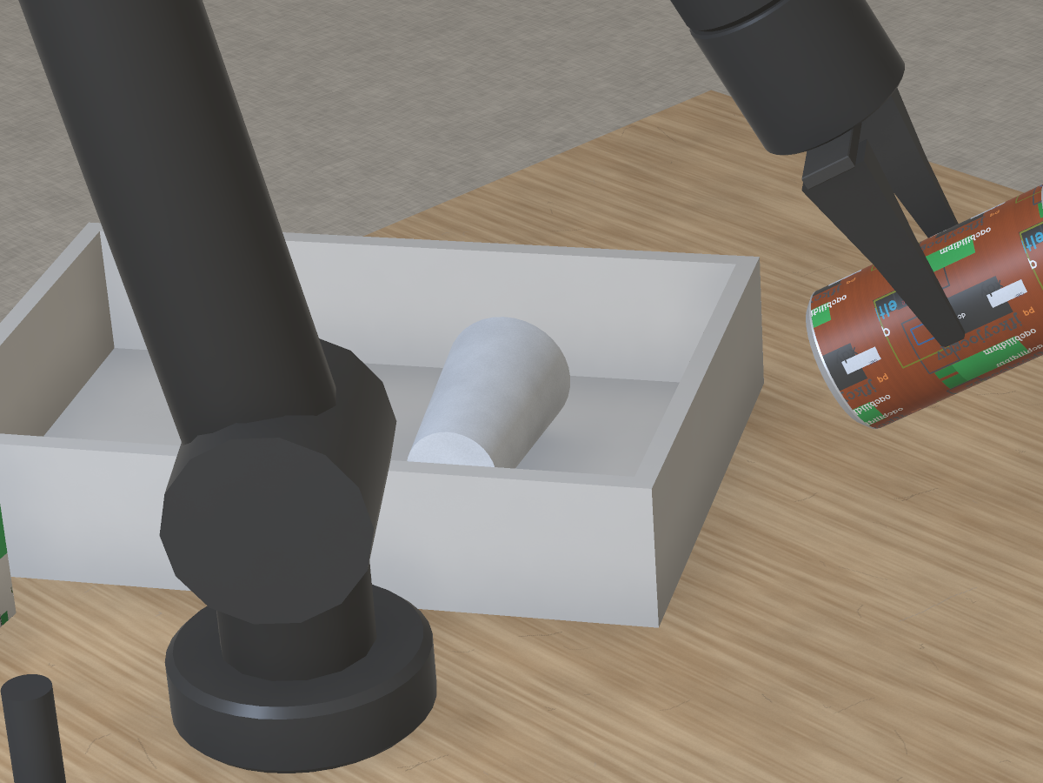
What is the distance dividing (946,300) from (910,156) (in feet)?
0.256

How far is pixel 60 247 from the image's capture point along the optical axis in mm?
4321

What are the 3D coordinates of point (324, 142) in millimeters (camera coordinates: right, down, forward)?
(-258, -326, 4573)

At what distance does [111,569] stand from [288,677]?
7.43 inches

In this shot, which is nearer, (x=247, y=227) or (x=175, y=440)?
(x=247, y=227)

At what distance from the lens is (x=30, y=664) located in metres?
1.666

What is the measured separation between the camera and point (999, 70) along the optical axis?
15.254ft

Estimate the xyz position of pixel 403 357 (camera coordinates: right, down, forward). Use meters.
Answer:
(-0.065, -0.019, 1.920)

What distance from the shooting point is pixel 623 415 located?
185.3cm

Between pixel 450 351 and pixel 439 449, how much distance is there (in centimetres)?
10.0

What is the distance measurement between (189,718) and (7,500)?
0.202 meters

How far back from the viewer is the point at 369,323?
1916mm

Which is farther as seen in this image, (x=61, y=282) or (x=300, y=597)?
(x=61, y=282)

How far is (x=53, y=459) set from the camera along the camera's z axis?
170.5 centimetres

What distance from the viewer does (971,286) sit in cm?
146.8

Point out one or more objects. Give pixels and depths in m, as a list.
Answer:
- cup (493,396): 1.755 m

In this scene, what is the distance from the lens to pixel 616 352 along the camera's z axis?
1.885 m
